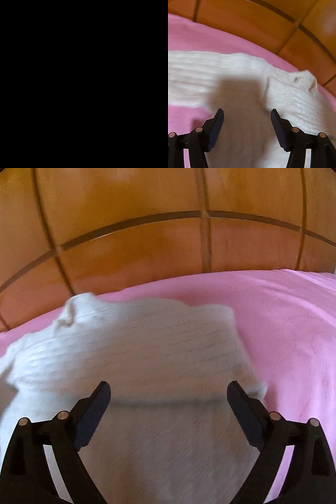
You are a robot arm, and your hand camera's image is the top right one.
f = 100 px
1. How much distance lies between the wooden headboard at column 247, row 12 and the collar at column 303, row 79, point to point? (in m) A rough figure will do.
approx. 0.30 m
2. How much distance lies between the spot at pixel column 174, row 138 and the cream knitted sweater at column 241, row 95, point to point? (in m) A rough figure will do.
approx. 0.13 m
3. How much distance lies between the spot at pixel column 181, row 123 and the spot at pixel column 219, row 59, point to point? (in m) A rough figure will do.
approx. 0.14 m
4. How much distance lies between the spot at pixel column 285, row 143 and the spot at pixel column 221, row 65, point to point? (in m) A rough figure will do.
approx. 0.17 m
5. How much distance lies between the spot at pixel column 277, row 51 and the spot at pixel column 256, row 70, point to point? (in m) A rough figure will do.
approx. 0.23 m
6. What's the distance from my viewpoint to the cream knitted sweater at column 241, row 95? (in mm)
approx. 168 mm
